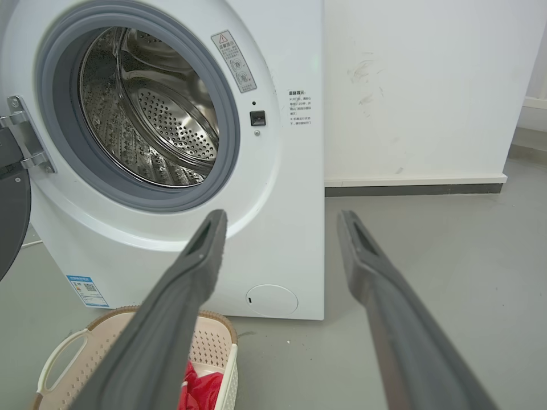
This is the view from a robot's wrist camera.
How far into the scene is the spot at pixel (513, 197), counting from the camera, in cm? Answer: 100.3
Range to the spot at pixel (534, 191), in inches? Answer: 40.4
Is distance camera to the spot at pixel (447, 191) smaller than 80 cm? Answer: no
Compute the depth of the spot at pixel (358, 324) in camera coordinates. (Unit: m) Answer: 0.650
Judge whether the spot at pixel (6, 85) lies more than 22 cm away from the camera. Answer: yes
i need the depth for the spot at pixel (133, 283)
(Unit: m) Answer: 0.639
